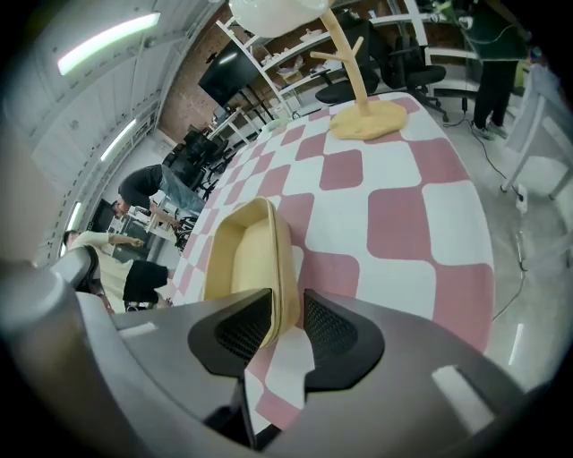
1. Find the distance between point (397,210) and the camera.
123 millimeters.
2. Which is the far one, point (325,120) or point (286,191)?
Point (325,120).
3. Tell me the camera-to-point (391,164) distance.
147 millimeters.
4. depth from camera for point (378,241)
123 millimeters.
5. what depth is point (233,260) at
175 millimeters.
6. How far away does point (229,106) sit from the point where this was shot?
2221 millimeters.
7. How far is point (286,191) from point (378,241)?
166 millimeters.
